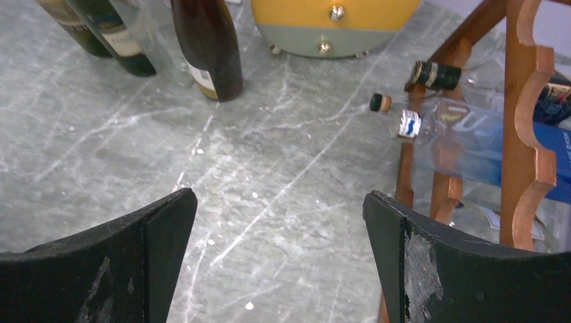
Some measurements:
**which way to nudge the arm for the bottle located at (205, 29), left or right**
Left

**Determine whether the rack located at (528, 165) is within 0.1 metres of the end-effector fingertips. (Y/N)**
N

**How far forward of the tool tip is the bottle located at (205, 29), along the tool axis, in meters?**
0.24 metres

